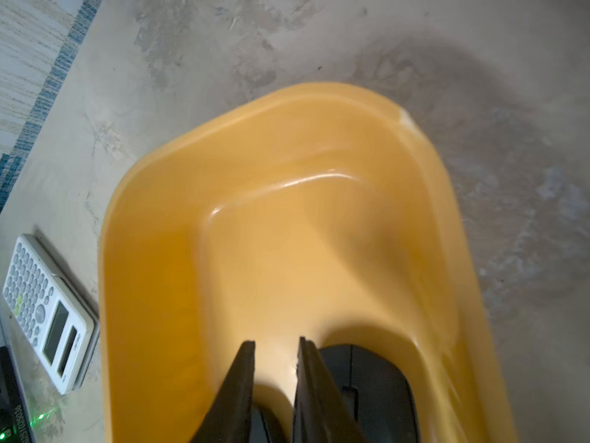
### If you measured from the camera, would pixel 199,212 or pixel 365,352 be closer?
Pixel 365,352.

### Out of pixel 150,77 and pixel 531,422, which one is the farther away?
Pixel 150,77.

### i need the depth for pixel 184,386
0.148 meters.

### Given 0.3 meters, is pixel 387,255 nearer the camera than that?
Yes.

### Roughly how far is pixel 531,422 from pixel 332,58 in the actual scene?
0.196 meters.

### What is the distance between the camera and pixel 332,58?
0.157 meters.

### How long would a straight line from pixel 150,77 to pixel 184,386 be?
0.238 meters.

